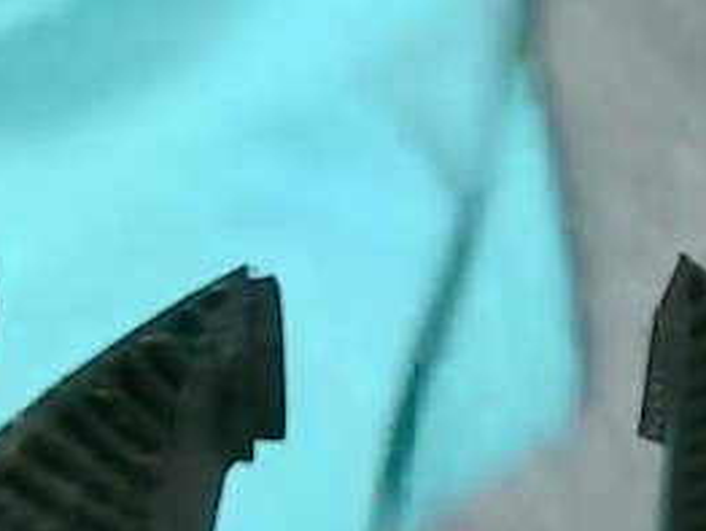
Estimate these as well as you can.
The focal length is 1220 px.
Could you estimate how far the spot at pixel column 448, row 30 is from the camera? 8 inches.
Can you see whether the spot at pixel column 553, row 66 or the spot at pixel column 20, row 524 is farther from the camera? The spot at pixel column 553, row 66.
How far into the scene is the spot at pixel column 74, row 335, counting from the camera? 9 inches.
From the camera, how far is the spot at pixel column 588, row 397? 9 inches.
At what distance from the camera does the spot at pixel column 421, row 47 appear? 8 inches.
